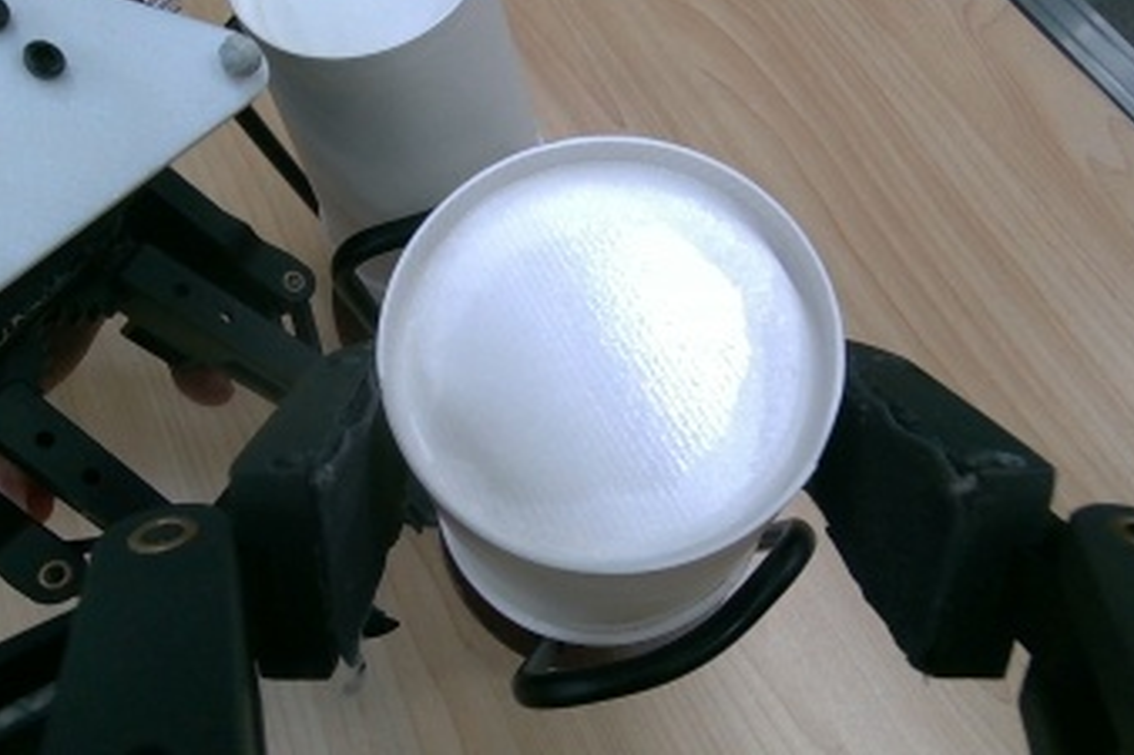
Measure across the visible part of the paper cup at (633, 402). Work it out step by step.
Actual size ≈ 5.2 cm
Edges: (408, 254), (784, 501)
Size in the image = √((784 − 408)² + (501 − 254)²) = 450 px
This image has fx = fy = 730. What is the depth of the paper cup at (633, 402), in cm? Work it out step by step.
Distance from the camera = focal length × actual size ÷ size in the image = 730 × 5.2 ÷ 450 = 8.4 cm
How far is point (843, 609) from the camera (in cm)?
25.3
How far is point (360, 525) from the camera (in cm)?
7.7
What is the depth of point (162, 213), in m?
0.154
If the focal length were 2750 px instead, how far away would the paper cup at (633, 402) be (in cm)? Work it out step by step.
Distance from the camera = focal length × actual size ÷ size in the image = 2750 × 5.2 ÷ 450 = 31.8 cm
